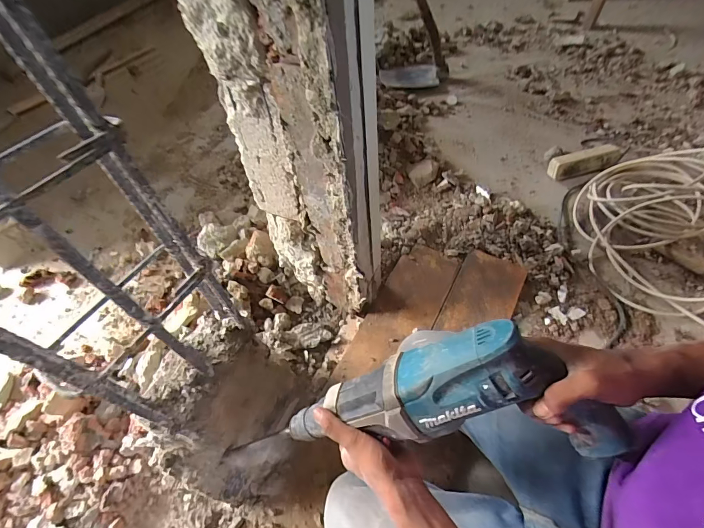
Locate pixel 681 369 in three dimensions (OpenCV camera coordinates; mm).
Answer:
(305, 97, 336)

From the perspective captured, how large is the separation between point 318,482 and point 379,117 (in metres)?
1.000

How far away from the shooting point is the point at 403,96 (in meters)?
1.378

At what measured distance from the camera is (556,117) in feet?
4.184

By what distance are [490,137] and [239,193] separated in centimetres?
87.9

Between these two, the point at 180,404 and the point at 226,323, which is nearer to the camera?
the point at 180,404

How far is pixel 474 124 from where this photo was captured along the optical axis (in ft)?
4.264

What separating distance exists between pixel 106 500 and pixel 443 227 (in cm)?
94.5

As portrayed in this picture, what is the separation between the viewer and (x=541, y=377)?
0.339 meters

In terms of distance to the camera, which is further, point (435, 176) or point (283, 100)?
point (435, 176)

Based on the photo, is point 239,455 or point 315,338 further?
point 315,338

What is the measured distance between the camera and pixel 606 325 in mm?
819

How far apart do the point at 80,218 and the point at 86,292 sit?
246 mm

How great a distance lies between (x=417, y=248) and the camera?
979mm

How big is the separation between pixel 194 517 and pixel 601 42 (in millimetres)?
2115

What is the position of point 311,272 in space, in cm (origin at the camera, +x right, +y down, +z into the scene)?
(-9.1, 1.9, 81.0)

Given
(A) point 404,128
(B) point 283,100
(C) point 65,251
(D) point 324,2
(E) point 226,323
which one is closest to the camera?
(C) point 65,251

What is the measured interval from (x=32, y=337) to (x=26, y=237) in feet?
1.092

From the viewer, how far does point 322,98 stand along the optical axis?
1.371ft

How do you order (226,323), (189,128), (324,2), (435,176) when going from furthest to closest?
(189,128) > (435,176) > (226,323) > (324,2)

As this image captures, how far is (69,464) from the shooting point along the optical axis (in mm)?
708

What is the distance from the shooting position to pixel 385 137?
1.181 meters

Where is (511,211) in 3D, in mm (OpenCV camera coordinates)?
(442, -147, 1004)
